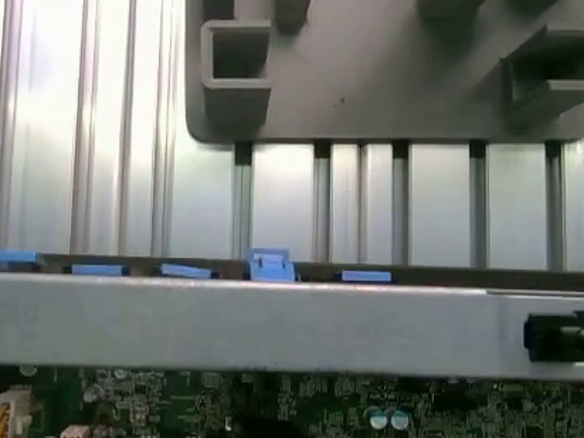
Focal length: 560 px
Query: When you look at this photo, can you tell me which of the two, the spot at [302, 95] or the spot at [152, 347], is positioned farther away from the camera that took it?
Result: the spot at [302, 95]
Query: Could you tell me how far apart the spot at [152, 347] and the spot at [184, 223] really are (cm)? Round it. Spell it out.
Result: eighteen centimetres
Query: What's the depth of the spot at [482, 184] in this frame (cm)? Round it. Spell it out.
Result: thirty centimetres
